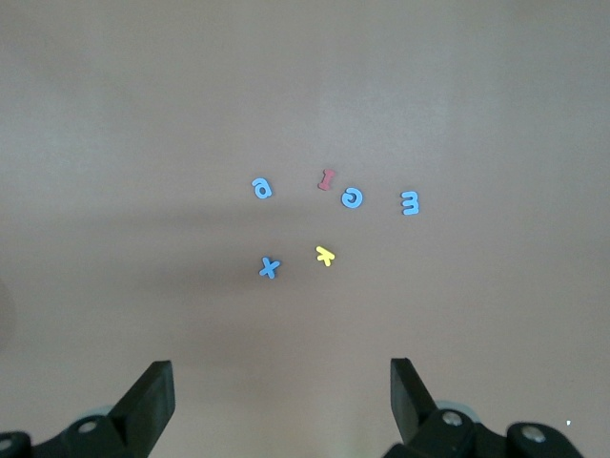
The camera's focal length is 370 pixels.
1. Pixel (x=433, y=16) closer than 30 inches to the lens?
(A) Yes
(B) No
(A) Yes
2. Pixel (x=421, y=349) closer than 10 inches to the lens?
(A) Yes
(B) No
(B) No
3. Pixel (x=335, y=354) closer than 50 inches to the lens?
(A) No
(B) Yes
(B) Yes
